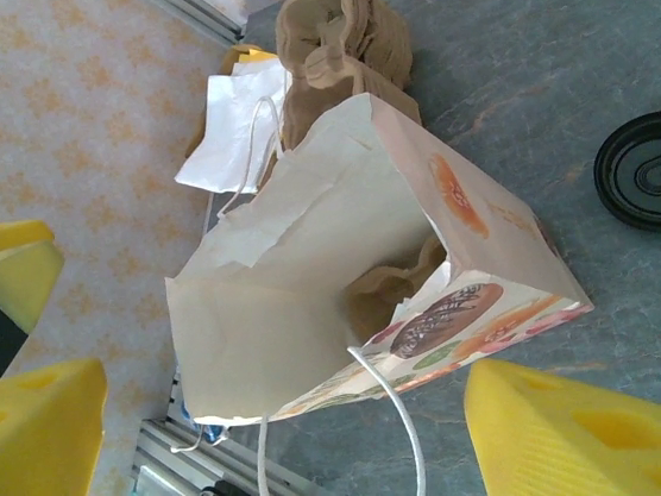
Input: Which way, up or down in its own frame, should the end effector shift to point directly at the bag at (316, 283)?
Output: down
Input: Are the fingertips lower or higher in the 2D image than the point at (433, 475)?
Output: higher
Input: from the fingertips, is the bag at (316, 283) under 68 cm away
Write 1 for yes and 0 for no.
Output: 1
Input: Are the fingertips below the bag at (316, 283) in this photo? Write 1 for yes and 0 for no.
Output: 1
